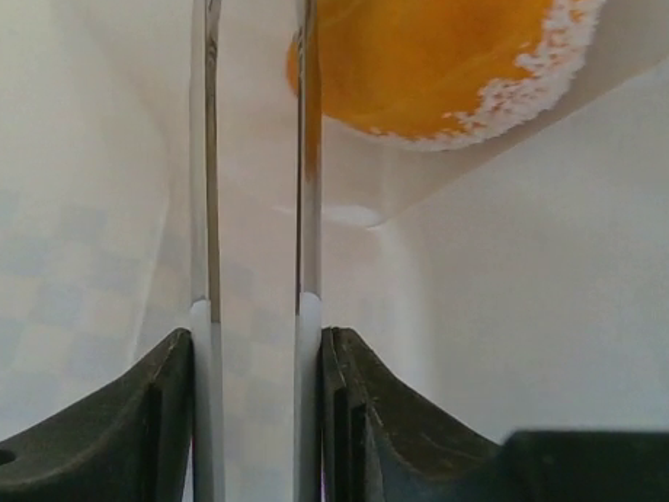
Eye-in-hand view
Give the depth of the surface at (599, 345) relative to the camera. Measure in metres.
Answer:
0.196 m.
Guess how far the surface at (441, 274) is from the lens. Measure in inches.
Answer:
9.8 in.
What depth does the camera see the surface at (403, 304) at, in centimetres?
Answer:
26.7 cm.
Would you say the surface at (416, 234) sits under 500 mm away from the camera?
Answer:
Yes.
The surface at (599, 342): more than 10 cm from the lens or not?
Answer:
Yes.
